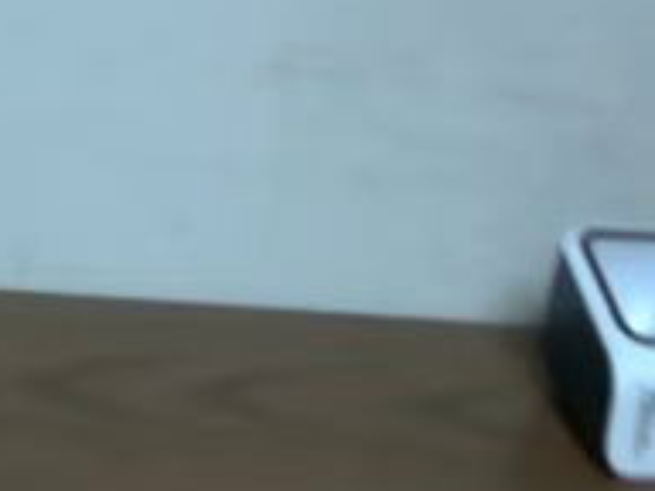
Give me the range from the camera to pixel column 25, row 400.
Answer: 0.533m.
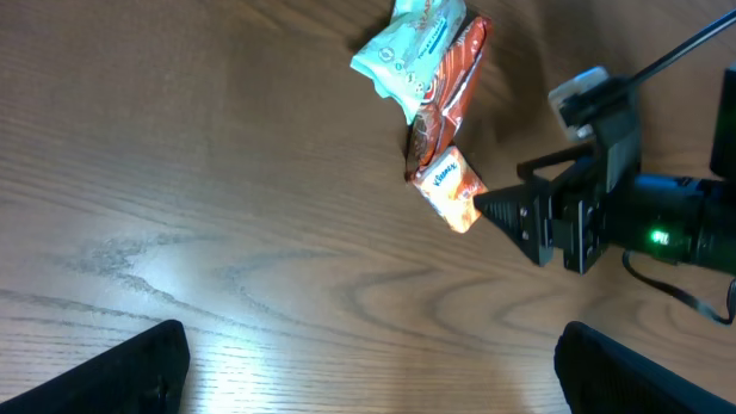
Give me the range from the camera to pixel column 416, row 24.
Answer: 0.340m.
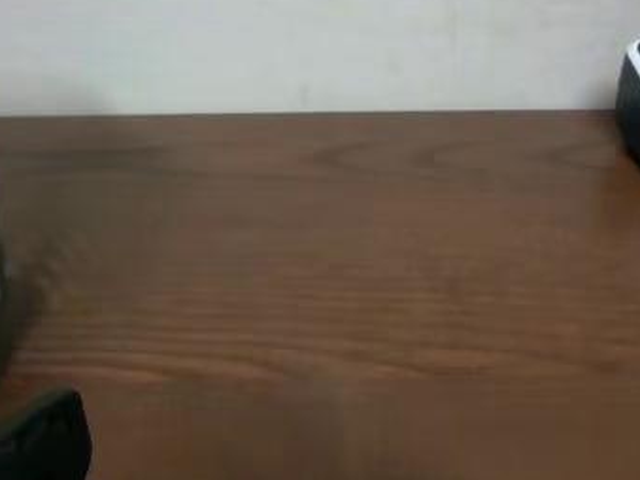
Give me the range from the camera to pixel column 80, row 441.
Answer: 0.100m.
